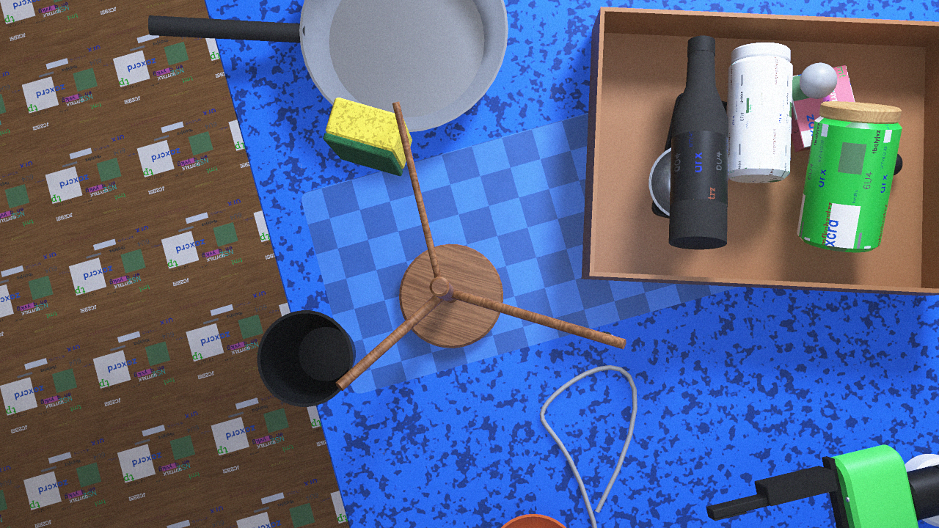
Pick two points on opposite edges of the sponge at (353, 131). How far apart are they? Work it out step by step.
Actual span ≈ 6.3 cm
Opposite edges: (327, 124), (402, 146)
Apparent span = sqrt((402 - 327)^2 + (146 - 124)^2) = 78 px
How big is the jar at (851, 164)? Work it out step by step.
Actual span ≈ 15.8 cm
Opposite edges: (838, 251), (861, 102)
Apparent span = sqrt((861 - 838)^2 + (251 - 102)^2) = 151 px
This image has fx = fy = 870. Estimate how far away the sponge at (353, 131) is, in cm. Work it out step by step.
Depth = focal length * actual span / apparent span = 870 * 6.3 / 78 = 70.3 cm
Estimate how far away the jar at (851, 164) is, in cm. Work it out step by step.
Depth = focal length * actual span / apparent span = 870 * 15.8 / 151 = 91.0 cm
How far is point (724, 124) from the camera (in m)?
0.927
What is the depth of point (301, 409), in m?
1.890
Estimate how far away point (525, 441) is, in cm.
101.1
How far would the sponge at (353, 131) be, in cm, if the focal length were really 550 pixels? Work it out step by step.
Depth = focal length * actual span / apparent span = 550 * 6.3 / 78 = 44.4 cm
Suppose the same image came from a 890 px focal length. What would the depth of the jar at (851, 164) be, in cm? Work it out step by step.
Depth = focal length * actual span / apparent span = 890 * 15.8 / 151 = 93.1 cm
